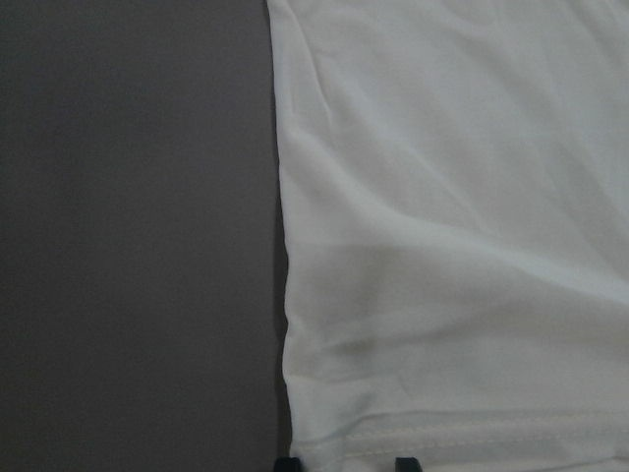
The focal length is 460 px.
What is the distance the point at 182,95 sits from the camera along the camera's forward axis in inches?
6.68

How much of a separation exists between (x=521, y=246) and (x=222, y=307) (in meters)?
0.115

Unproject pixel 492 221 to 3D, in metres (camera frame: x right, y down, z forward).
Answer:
(0.068, -0.007, 0.176)

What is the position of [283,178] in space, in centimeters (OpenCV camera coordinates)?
(-1.2, -2.2, 16.9)

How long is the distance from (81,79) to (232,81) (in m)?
0.055

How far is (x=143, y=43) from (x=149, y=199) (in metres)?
0.059

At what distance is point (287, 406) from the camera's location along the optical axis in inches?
6.39

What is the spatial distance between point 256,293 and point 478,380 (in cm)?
8.8

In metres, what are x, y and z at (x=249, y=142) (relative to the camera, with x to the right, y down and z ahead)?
(-0.025, -0.036, 0.170)

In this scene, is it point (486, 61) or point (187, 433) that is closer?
point (187, 433)

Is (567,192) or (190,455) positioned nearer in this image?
(190,455)

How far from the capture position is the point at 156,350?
16.0 cm

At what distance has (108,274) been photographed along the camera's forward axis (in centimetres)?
16.1

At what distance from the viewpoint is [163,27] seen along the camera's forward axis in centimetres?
17.1

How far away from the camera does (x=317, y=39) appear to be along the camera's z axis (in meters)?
0.176

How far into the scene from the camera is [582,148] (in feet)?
0.601

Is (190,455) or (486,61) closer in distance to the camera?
(190,455)

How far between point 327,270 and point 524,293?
7.5 cm

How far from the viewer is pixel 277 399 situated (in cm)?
16.2

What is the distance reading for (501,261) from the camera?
0.565 ft

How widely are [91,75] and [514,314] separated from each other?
0.180 meters
